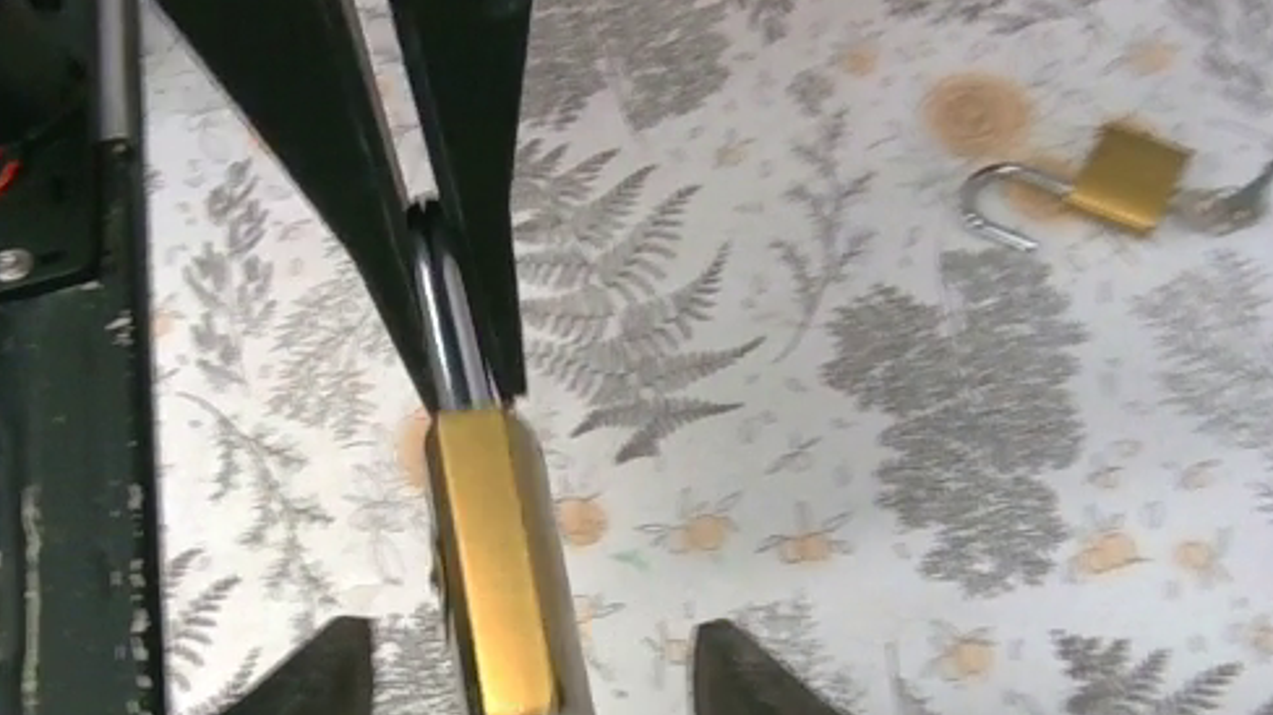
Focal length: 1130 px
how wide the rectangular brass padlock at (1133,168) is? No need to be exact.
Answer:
3 centimetres
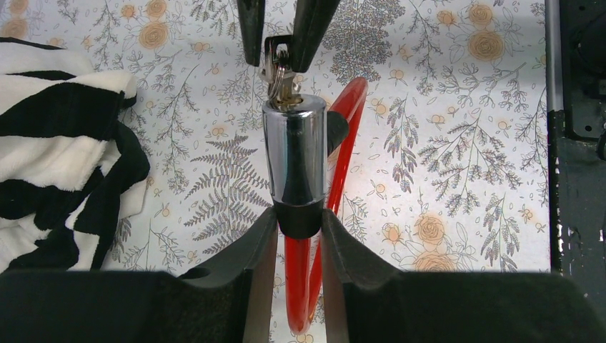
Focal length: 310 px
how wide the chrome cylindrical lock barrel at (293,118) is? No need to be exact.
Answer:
2 centimetres
